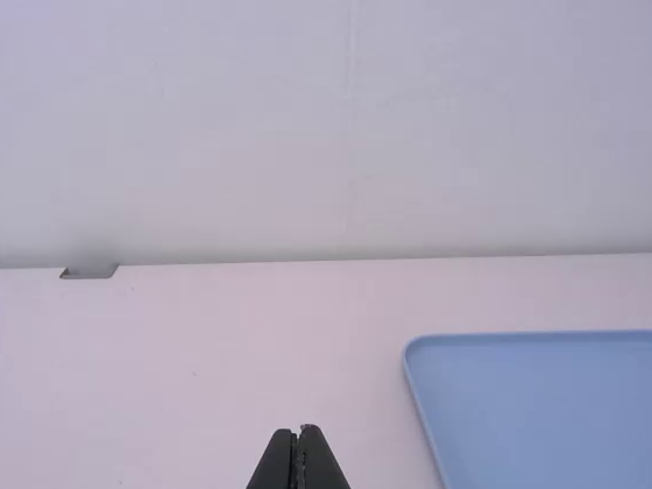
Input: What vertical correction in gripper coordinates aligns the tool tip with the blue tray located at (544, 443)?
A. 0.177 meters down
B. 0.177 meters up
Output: A
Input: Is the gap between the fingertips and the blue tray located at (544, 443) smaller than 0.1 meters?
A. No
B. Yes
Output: A
